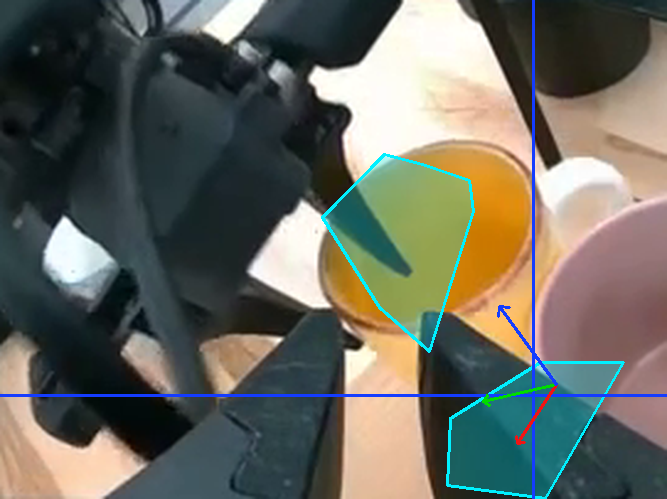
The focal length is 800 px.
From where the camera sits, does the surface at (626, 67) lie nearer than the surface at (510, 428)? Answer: no
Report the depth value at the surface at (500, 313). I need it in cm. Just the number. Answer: 28.2
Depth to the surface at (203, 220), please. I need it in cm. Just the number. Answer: 20.1
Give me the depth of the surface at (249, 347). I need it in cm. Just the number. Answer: 54.9
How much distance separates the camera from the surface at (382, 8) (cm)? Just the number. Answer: 26.9
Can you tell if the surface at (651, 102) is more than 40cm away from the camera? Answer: yes
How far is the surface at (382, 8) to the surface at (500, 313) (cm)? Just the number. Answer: 11.3
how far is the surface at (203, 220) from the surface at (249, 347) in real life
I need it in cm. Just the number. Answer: 35.7
